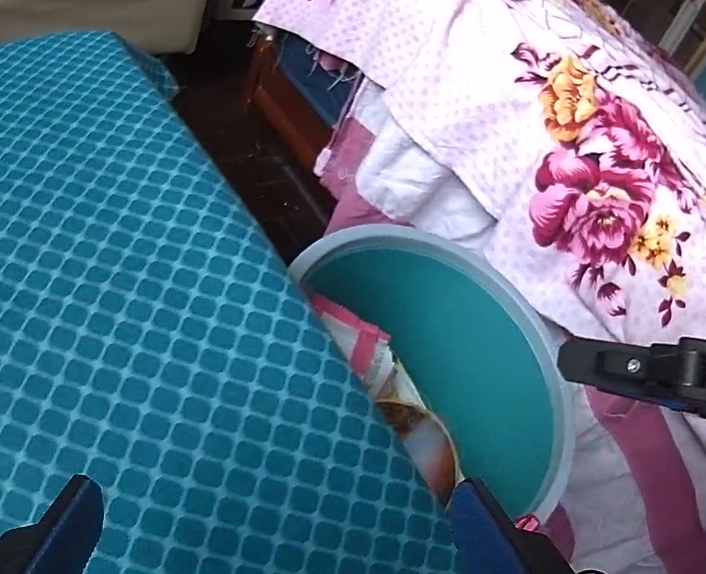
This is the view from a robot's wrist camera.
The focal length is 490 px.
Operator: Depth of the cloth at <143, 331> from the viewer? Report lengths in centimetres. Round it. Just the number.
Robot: 18
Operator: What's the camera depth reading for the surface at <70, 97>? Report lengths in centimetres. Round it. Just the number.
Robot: 25
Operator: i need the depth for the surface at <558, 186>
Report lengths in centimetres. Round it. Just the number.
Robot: 39
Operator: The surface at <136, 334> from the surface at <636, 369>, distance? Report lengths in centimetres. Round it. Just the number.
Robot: 20
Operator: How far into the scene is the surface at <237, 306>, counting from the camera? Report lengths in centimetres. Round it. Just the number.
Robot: 20
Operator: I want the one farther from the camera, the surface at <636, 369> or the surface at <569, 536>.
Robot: surface at <569, 536>
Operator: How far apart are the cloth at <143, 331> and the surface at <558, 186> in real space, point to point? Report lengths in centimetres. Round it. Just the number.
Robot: 35
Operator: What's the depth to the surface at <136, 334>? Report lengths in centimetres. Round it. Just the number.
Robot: 18
